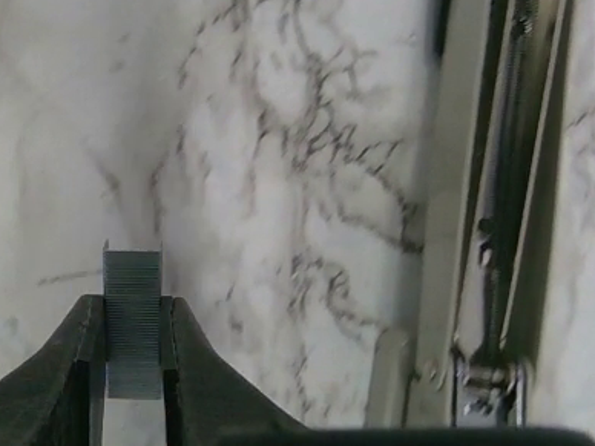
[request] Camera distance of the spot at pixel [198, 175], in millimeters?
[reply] approximately 176 mm
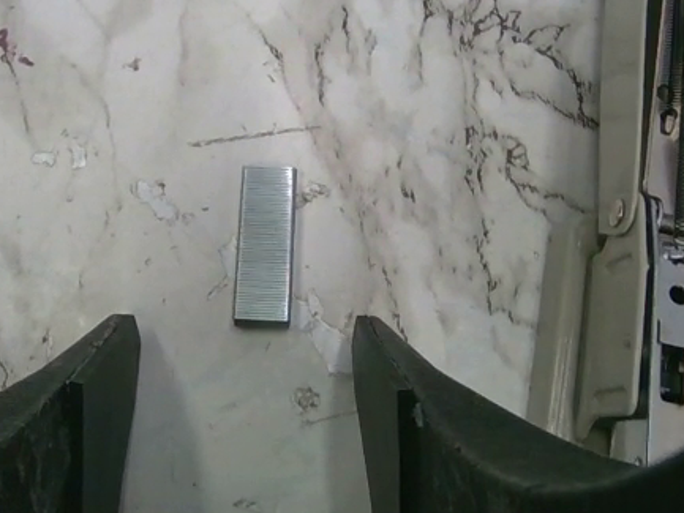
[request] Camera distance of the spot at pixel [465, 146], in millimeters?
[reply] approximately 173 mm
